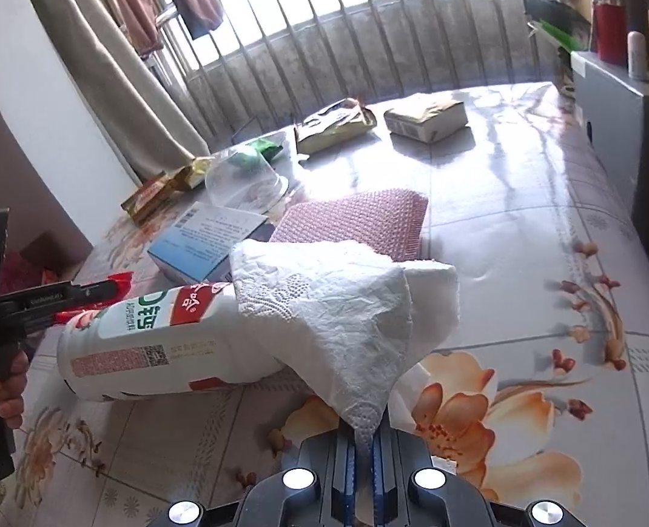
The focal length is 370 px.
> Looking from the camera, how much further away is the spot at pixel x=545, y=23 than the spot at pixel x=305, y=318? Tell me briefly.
755 millimeters more distance.
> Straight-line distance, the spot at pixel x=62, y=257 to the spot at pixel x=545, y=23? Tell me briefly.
Just about 1702 millimeters.
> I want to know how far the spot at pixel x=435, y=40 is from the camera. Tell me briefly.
1586 millimeters or so.
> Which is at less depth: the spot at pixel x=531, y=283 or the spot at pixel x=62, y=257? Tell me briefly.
The spot at pixel x=531, y=283.
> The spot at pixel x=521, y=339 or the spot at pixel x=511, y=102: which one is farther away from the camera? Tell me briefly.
The spot at pixel x=511, y=102.
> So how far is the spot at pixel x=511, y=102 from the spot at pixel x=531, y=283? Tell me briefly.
Around 268 millimeters.
